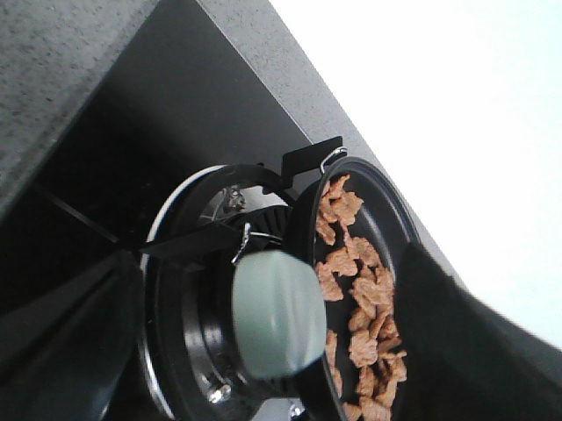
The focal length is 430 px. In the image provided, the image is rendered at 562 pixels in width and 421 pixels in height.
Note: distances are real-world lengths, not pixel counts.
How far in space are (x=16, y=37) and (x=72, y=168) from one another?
0.06 meters

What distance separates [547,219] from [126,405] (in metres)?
0.56

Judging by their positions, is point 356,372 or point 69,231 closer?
point 69,231

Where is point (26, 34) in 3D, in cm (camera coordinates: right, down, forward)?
(-11.8, -7.3, 20.2)

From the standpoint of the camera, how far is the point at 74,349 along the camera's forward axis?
3.03 inches

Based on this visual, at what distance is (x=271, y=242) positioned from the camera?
0.21 metres

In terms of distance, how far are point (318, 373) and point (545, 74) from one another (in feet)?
1.23

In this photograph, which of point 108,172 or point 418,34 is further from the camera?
point 418,34

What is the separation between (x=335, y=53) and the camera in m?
0.44

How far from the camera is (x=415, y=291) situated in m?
0.10

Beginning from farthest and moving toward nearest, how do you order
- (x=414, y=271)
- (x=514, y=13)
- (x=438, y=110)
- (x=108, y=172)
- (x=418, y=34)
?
(x=438, y=110)
(x=418, y=34)
(x=514, y=13)
(x=108, y=172)
(x=414, y=271)

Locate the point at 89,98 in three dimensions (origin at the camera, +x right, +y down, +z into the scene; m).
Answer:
(-0.098, -0.047, 0.220)

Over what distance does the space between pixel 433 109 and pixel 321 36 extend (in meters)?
0.14

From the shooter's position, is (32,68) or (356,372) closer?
(32,68)

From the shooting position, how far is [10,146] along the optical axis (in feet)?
0.60

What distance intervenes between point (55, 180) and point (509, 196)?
0.53 m

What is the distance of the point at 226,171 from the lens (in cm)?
27.1

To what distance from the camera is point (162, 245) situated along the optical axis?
0.626 ft

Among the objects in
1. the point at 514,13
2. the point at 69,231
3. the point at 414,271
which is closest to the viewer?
the point at 414,271

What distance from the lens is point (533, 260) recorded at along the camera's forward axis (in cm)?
64.6

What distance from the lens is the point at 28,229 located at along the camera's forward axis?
7.05 inches

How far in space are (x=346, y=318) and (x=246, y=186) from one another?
0.11 m

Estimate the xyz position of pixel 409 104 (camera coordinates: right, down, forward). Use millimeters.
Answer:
(138, -93, 467)
